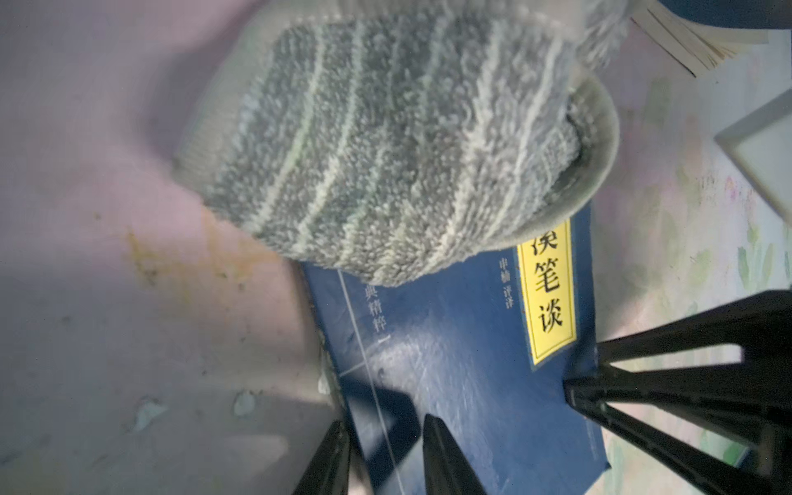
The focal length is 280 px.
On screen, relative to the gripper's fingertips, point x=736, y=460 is lower.
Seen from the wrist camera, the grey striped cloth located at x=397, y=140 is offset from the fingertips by 0.2 centimetres to the right.
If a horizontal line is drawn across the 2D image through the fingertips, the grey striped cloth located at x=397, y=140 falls above it.
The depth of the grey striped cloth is 5.4 centimetres.
